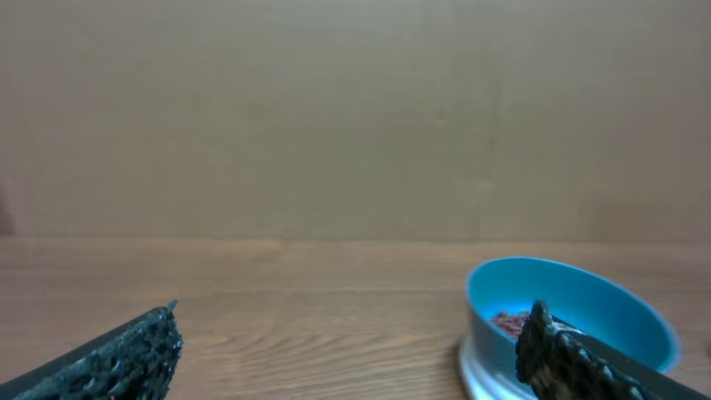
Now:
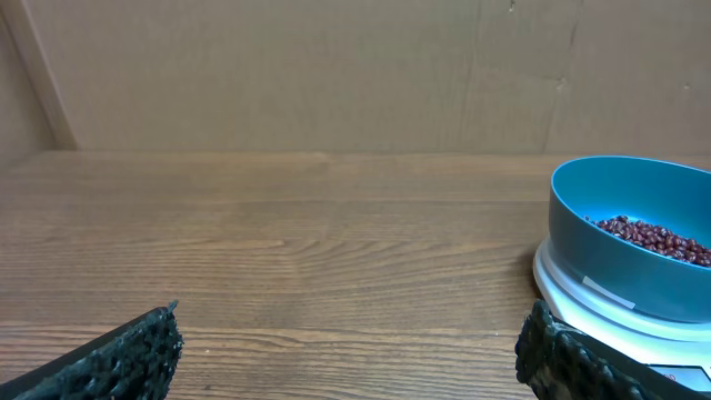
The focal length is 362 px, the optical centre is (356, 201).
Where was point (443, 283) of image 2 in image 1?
[380, 379]
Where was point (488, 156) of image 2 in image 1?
[426, 243]
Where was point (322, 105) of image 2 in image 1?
[274, 196]
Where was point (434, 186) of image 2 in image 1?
[377, 275]
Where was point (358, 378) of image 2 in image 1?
out of view
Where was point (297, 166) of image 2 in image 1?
[247, 254]
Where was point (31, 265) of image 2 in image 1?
out of view
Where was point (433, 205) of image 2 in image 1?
[375, 295]
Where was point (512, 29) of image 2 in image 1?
[441, 137]
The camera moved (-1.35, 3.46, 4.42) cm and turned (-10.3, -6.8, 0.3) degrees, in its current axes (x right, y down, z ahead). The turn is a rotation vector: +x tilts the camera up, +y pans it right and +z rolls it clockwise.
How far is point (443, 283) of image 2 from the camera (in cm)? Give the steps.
In image 1: (380, 379)
Lens distortion: small
With the camera's turn undone = (380, 379) rotated by (10.3, 6.8, -0.3) degrees = (421, 306)
Parallax in y = 306 - 283 = 23 px
Pixels from centre = 306 - 201 = 105 px
Depth = (focal length * move down - pixels from centre * move ahead) / parallax = (362 * 3.46 - 105 * 4.42) / 23 = (1252.52 - 464.1) / 23 = 788.42 / 23 = 34.3 cm
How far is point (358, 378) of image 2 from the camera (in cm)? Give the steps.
In image 1: out of view, so can't triangulate
Depth by eye ≈ 26.0 cm
